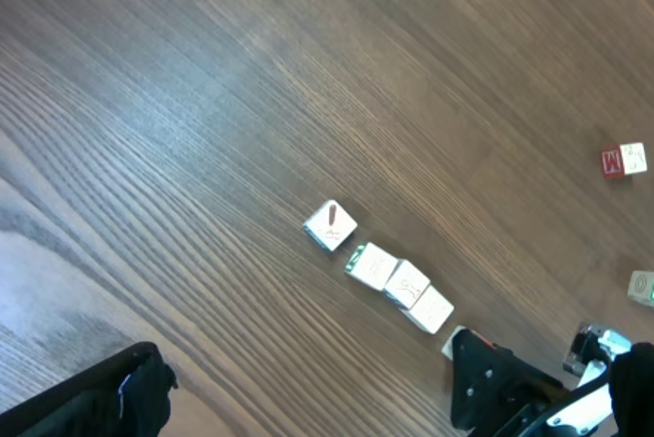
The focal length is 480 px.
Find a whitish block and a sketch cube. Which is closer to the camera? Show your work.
Whitish block: at (331, 225), depth ≈ 38.2 cm
Sketch cube: at (651, 290), depth ≈ 48.2 cm
Compare the depths: 38.2 < 48.2
Answer: whitish block
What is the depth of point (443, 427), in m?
0.43
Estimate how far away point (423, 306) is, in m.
0.40
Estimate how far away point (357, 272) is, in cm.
38.6
